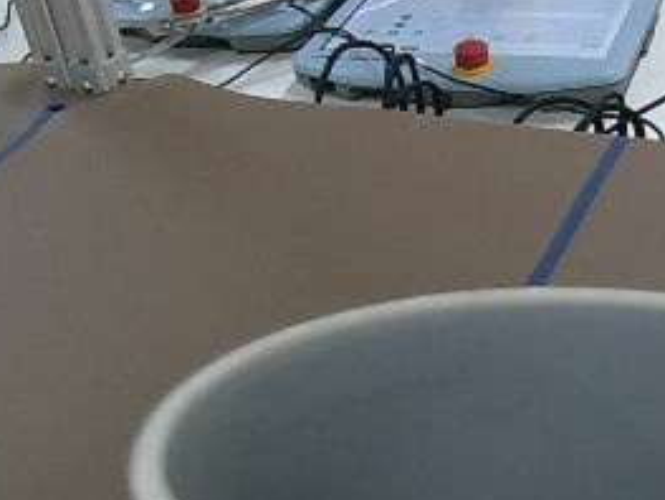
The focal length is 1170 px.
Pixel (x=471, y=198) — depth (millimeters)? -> About 680 millimeters from the camera.
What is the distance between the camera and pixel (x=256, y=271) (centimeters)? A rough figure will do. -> The camera is 66 centimeters from pixel (x=256, y=271).
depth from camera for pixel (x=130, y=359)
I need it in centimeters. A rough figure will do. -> 61 centimeters from the camera.
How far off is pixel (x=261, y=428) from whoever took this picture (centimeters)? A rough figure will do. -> That's 17 centimeters.
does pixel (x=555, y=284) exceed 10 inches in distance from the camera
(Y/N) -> Y
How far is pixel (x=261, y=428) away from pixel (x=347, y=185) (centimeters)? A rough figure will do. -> It comes to 54 centimeters.
